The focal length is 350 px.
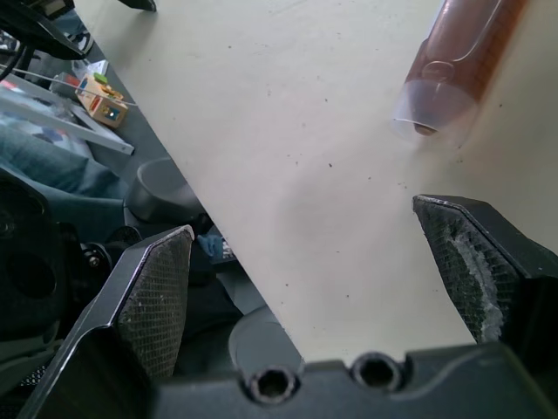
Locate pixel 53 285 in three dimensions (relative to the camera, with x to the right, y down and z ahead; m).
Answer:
(-0.120, 0.040, 0.184)

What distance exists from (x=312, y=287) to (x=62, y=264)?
0.486ft

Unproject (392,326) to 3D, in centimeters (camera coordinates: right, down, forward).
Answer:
(4.0, 4.0, 11.8)

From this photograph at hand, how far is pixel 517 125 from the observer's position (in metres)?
0.113

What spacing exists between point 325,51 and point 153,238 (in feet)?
0.420

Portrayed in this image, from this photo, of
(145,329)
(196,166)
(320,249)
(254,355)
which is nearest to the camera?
(145,329)

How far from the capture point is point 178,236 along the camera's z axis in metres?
0.097

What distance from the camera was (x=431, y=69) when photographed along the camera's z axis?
4.30 inches

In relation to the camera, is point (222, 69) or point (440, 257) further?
point (222, 69)

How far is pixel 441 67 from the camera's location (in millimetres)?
108

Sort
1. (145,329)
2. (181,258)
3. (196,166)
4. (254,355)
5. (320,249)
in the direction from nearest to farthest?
(145,329)
(181,258)
(320,249)
(196,166)
(254,355)

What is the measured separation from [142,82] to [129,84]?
0.046 feet

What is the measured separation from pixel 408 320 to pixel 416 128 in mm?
69

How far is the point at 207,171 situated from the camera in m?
0.187

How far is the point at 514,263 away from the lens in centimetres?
6.1

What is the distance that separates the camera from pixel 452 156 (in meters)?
0.122

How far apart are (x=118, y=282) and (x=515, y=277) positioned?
7.5 cm

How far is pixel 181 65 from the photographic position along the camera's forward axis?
222mm

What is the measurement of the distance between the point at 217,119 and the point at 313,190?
7.8 centimetres

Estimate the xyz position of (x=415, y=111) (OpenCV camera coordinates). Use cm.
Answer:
(4.8, -3.4, 11.6)

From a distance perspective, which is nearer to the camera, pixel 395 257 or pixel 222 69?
pixel 395 257

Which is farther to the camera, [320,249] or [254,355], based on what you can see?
[254,355]

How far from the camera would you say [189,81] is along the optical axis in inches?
8.42
